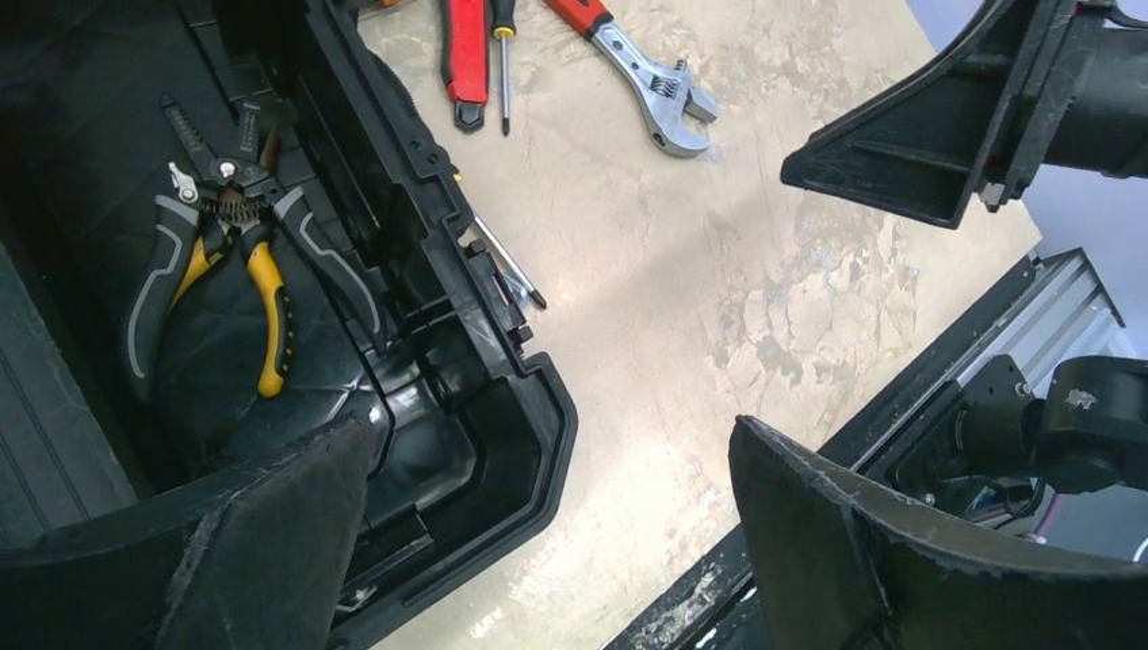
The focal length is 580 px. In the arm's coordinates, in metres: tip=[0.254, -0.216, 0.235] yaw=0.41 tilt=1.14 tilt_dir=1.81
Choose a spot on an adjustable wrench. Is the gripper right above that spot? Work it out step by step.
Adjustable wrench: at (668, 91)
Going straight down, the gripper lands at: (437, 460)
Error right in the picture ≈ 0.156 m
Error up in the picture ≈ 0.283 m
Picture right, in the arm's axes = (cos(yaw), sin(yaw)) = (cos(0.41), sin(0.41)) = (0.917, 0.399)
Picture up, in the arm's axes = (-sin(yaw), cos(yaw)) = (-0.399, 0.917)
Move = error right * picture right + error up * picture up = 0.156 * (0.917, 0.399) + 0.283 * (-0.399, 0.917) = (0.030, 0.322) m
New position = tip + move = (0.254, -0.216) + (0.030, 0.322) = (0.284, 0.106) m
Length of the move = sqrt(0.030^2 + 0.322^2) = 0.323 m
Lined up (within 0.02 m)? 0.323 >= 0.02, so no
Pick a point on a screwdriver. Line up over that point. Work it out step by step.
Screwdriver: at (504, 33)
Going straight down, the gripper lands at: (437, 460)
Error right in the picture ≈ 0.023 m
Error up in the picture ≈ 0.294 m
Picture right, in the arm's axes = (cos(yaw), sin(yaw)) = (cos(0.41), sin(0.41)) = (0.917, 0.399)
Picture up, in the arm's axes = (-sin(yaw), cos(yaw)) = (-0.399, 0.917)
Move = error right * picture right + error up * picture up = 0.023 * (0.917, 0.399) + 0.294 * (-0.399, 0.917) = (-0.096, 0.279) m
New position = tip + move = (0.254, -0.216) + (-0.096, 0.279) = (0.158, 0.063) m
Length of the move = sqrt((-0.096)^2 + 0.279^2) = 0.295 m
Already lined up (within 0.02 m)? 0.295 >= 0.02, so no
